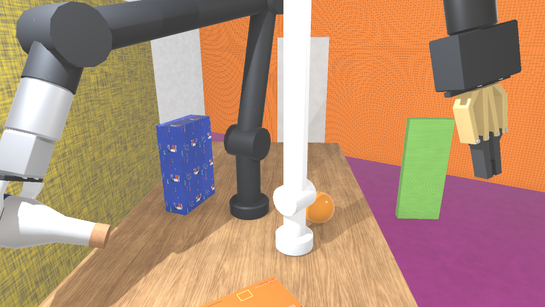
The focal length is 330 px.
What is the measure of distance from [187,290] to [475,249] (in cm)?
202.0

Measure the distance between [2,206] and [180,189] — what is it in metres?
0.461

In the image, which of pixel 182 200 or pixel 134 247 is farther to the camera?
pixel 182 200

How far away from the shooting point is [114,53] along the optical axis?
1097 mm

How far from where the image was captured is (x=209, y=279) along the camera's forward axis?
60.7cm

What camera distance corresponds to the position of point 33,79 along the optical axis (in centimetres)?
39.3

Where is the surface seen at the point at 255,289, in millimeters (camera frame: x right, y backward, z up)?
(-29, -565, -232)

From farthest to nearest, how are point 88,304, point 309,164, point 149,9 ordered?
1. point 309,164
2. point 88,304
3. point 149,9

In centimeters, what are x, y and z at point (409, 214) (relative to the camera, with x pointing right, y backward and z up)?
(97.5, -235.0, -43.2)

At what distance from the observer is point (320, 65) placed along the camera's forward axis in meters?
2.021

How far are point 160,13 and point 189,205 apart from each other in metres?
0.486

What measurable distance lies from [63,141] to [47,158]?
1.620 ft

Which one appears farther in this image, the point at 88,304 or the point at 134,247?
the point at 134,247

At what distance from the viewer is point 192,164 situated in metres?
0.839

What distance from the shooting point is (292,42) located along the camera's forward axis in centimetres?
55.9

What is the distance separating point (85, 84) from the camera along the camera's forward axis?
37.11 inches

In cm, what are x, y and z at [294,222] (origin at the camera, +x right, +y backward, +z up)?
(4.5, -66.2, -13.9)

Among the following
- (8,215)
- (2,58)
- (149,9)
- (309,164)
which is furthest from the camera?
(309,164)

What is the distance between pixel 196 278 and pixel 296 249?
201mm

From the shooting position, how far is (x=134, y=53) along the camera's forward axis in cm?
123.8

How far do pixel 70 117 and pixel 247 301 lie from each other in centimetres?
69.3

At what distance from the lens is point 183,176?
80.8 cm
